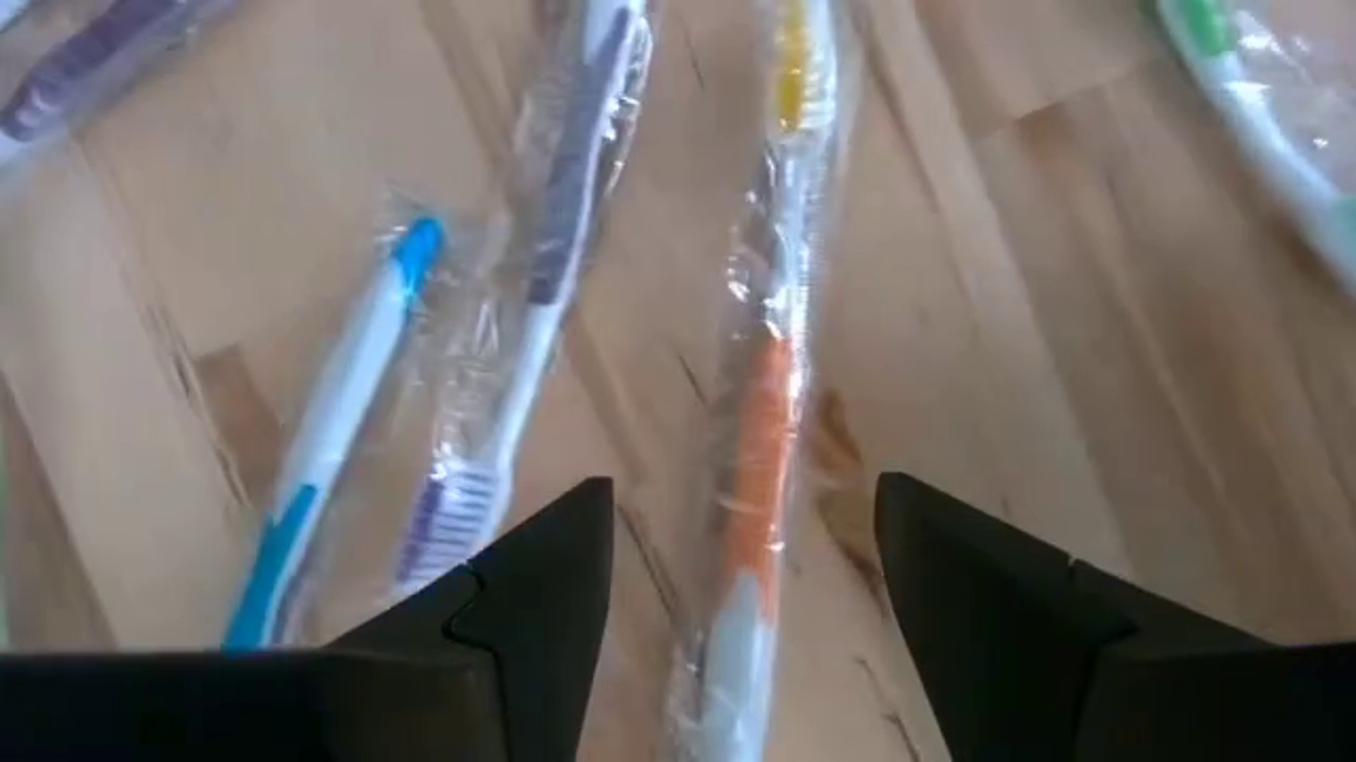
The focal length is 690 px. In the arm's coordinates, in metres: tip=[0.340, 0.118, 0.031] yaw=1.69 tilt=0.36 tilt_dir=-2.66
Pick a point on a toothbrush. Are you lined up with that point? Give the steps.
Toothbrush: at (378, 320)
Going straight down, the gripper lands at: (764, 463)
Offset right in the image ≈ -0.080 m
Offset up in the image ≈ 0.031 m
Image right, in the arm's axes = (cos(yaw), sin(yaw)) = (cos(1.69), sin(1.69)) = (-0.119, 0.993)
Image up, in the arm's axes = (-sin(yaw), cos(yaw)) = (-0.993, -0.119)
Move = offset right · image right + offset up · image up = -0.080 · (-0.119, 0.993) + 0.031 · (-0.993, -0.119) = (-0.021, -0.083) m
Target = tip + move = (0.340, 0.118) + (-0.021, -0.083) = (0.319, 0.035) m
Distance to move = √((-0.021)² + (-0.083)²) = 0.086 m
Lined up (within 0.02 m)? 0.086 ≥ 0.02, so no
